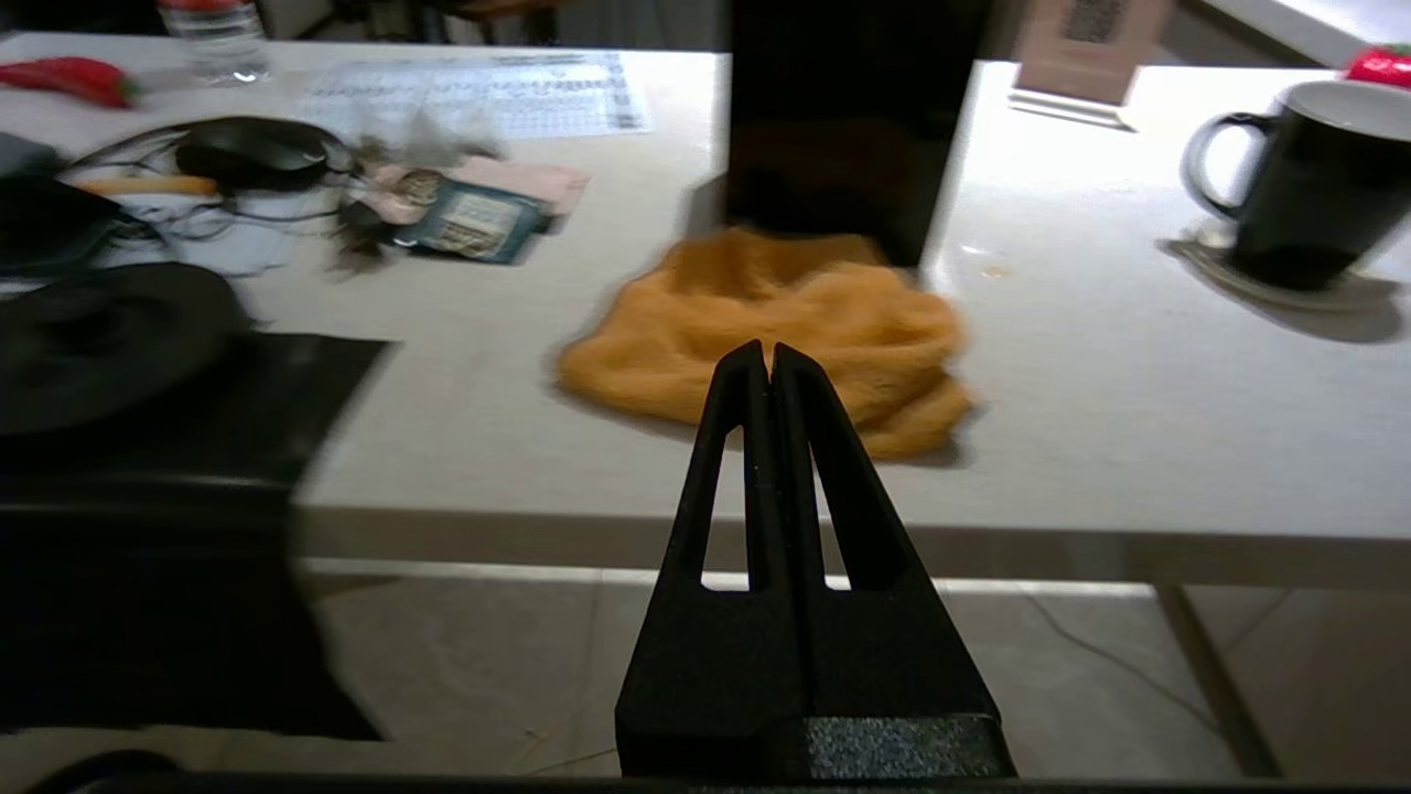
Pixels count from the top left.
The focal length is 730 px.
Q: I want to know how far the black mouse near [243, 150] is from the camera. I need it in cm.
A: 49.7 cm
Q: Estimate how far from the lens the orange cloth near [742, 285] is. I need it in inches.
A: 16.1 in
